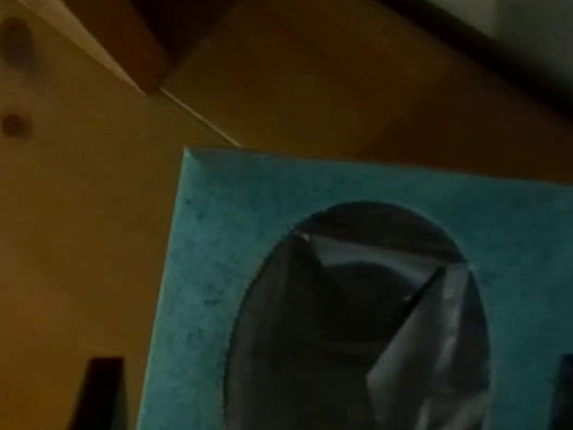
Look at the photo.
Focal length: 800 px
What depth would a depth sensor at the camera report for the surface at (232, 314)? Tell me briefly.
Close to 212mm.
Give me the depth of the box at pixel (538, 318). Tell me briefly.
Looks like 201mm.
